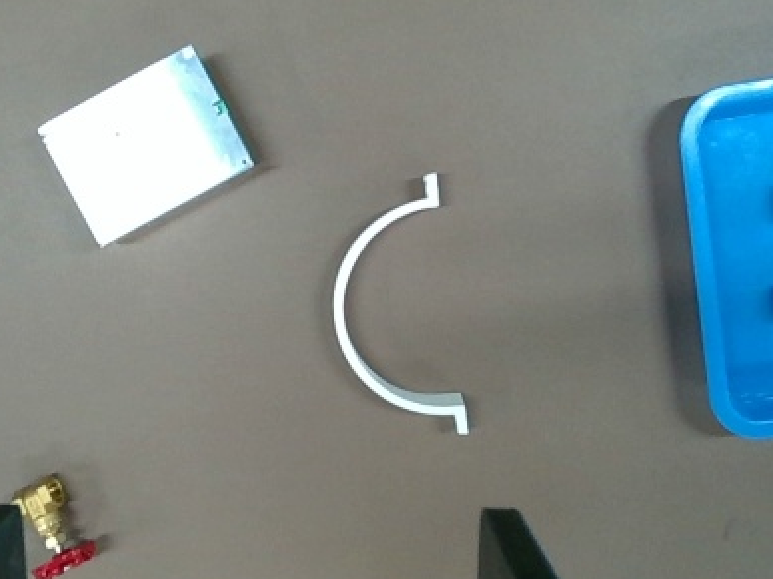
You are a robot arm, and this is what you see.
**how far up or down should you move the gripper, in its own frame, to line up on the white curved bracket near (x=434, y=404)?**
8.7 cm down.

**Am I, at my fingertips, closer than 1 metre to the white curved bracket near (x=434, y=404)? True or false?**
True.

